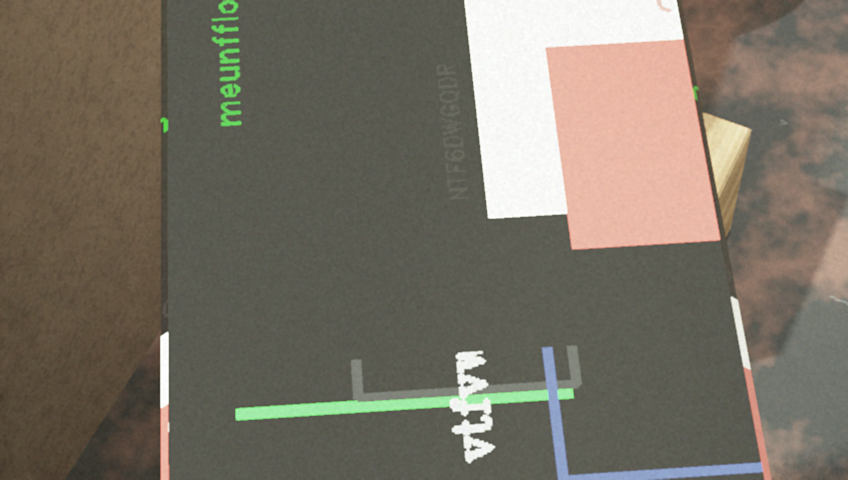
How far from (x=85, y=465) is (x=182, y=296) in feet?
0.852

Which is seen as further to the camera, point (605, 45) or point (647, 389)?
point (605, 45)

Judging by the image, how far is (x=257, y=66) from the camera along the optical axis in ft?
0.733

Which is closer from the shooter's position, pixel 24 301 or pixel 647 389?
pixel 647 389

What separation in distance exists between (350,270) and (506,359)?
0.019m

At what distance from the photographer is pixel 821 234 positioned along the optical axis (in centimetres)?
49.1

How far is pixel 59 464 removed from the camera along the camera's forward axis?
0.449 metres

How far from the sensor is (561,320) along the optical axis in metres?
0.205

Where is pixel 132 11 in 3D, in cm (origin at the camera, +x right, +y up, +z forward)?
(-5.7, 4.5, 39.8)

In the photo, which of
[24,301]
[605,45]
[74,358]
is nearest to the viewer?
[605,45]

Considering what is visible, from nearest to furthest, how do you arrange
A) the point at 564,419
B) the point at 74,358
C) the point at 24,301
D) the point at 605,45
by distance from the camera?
1. the point at 564,419
2. the point at 605,45
3. the point at 24,301
4. the point at 74,358

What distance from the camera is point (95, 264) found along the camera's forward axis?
0.427 meters

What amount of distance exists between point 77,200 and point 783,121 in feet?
0.626

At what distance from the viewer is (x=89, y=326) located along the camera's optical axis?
436 mm

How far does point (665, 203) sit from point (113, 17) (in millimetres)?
201

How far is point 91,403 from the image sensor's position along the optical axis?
454 mm

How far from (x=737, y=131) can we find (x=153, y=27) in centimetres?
13.5

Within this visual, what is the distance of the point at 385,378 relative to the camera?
0.661 ft

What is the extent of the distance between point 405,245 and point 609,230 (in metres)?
0.021

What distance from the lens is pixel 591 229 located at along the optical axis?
0.211m

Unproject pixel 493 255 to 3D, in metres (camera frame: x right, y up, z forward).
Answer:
(0.007, -0.002, 0.209)

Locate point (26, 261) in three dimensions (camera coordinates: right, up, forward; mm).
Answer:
(-77, -4, 395)

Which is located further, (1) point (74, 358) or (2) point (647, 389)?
(1) point (74, 358)
